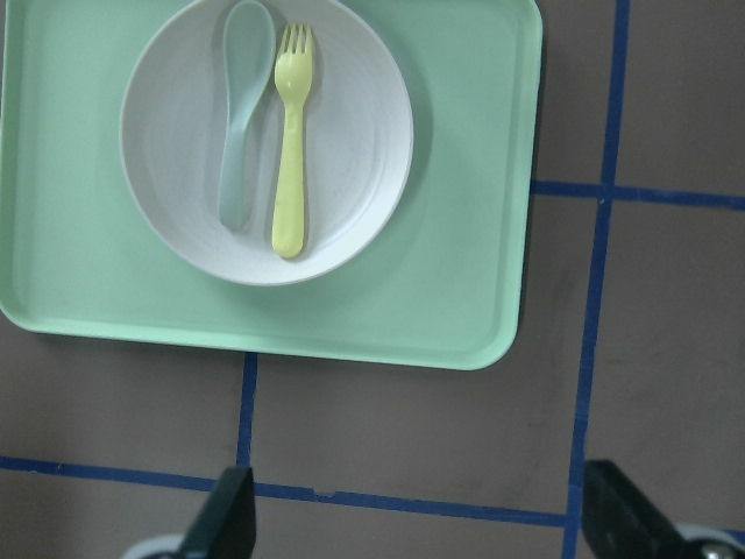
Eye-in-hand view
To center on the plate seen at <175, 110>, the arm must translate left.
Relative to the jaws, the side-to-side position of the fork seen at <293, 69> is 2.7 inches to the left.
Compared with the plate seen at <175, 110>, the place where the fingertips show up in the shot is lower.
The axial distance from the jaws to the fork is 8.9 inches.
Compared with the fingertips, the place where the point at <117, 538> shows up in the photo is lower.
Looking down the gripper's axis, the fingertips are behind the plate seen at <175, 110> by 9.3 inches.
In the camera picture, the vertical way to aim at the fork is up.
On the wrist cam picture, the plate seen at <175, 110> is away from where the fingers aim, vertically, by 6.1 inches up.
